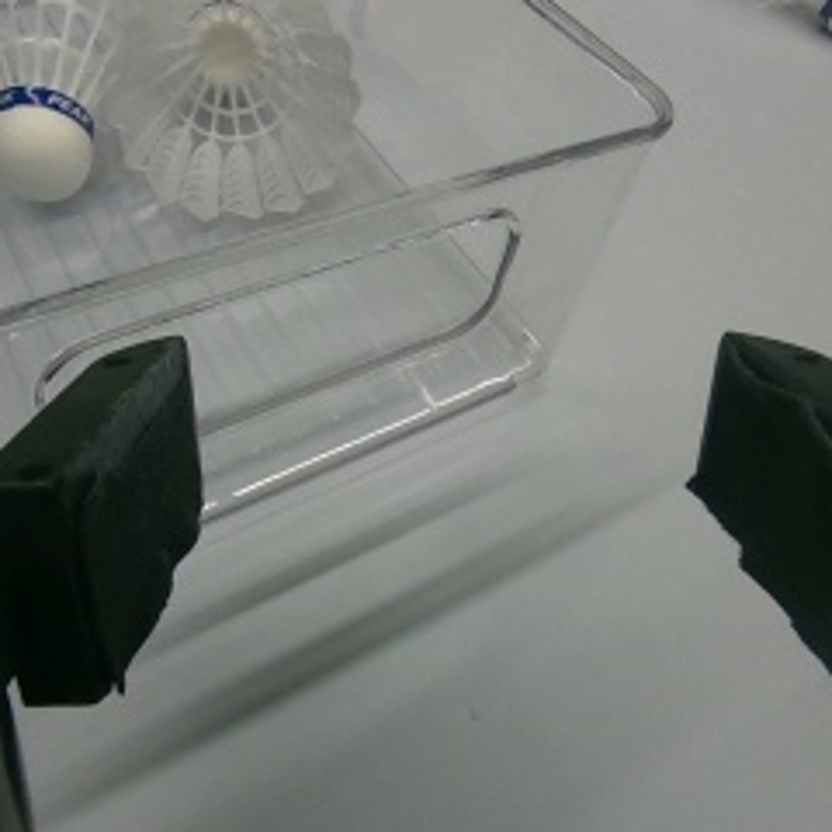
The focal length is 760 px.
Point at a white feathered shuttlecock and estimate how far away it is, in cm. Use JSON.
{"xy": [234, 102], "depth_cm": 23.3}
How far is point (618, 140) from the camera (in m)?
0.133
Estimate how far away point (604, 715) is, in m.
0.151
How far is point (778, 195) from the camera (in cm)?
26.3
